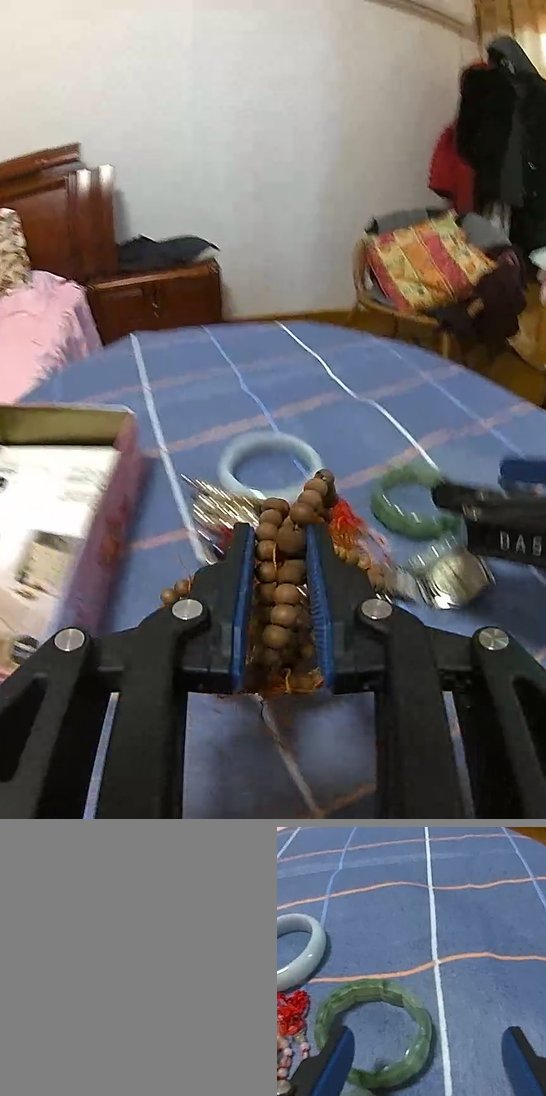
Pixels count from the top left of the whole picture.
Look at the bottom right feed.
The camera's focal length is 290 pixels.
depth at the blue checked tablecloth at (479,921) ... 0.199 m
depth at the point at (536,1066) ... 0.082 m
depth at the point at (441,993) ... 0.163 m
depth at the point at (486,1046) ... 0.139 m
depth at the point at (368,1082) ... 0.128 m
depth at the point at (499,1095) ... 0.120 m
